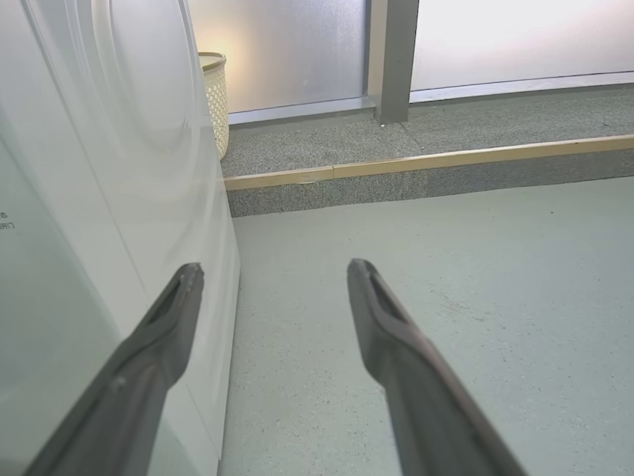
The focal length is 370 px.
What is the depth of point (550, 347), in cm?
57.9
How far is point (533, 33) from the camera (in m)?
1.05
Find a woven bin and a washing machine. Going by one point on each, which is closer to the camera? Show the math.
Woven bin: at (212, 60), depth ≈ 85.7 cm
Washing machine: at (13, 187), depth ≈ 18.1 cm
Compare the depths: 18.1 < 85.7
Answer: washing machine
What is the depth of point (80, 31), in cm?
22.6
